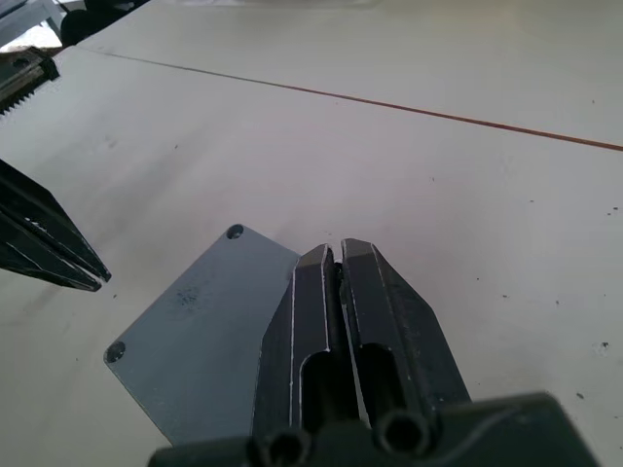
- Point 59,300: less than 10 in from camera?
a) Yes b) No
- a)
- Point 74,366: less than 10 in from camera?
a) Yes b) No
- a)
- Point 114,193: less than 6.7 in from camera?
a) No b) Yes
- a)
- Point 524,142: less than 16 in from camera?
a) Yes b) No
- a)
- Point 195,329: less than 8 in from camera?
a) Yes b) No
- a)
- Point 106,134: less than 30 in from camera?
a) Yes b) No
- a)
